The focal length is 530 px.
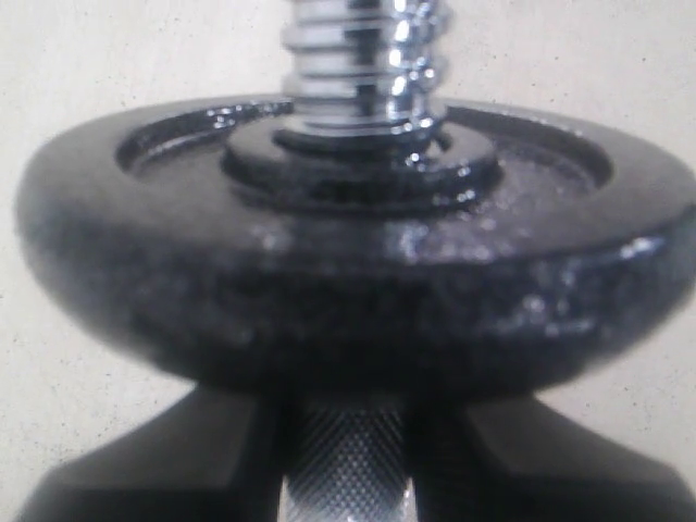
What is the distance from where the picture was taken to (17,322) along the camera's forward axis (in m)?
0.240

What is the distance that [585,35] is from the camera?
256 mm

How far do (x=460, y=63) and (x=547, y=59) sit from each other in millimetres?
40

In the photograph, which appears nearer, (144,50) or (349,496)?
(349,496)

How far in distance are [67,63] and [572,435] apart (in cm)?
28.1

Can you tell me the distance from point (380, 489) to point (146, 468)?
4.9cm

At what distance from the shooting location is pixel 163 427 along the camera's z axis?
0.075 m

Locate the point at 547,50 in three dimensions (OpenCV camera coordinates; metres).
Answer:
(0.095, -0.088, 0.255)

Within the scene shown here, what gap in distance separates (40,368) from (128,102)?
128 mm

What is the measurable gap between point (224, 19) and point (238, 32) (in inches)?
0.41

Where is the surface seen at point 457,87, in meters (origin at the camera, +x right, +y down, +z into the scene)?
(0.053, -0.070, 0.254)

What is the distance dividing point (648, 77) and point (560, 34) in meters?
0.045

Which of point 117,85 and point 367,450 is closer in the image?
point 367,450

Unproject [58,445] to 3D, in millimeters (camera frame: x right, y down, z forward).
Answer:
(-121, 88, 228)

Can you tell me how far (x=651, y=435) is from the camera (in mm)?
217

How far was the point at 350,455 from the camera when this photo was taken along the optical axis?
0.093m

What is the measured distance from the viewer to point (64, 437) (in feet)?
0.749

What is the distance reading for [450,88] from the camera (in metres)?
0.254

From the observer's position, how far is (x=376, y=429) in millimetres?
92

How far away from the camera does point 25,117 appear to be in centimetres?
26.2

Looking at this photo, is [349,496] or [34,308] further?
[34,308]
